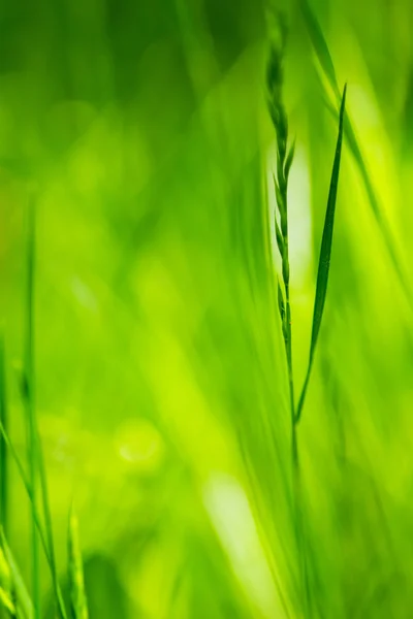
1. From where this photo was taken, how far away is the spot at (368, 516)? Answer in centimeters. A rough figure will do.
40 centimeters.
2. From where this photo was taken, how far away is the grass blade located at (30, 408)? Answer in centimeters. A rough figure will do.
35 centimeters.
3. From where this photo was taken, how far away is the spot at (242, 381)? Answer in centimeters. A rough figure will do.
45 centimeters.
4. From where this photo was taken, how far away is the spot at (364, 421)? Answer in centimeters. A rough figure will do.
43 centimeters.
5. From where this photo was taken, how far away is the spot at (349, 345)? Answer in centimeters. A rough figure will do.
45 centimeters.
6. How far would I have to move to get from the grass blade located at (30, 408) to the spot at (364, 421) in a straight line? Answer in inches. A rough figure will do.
5 inches.
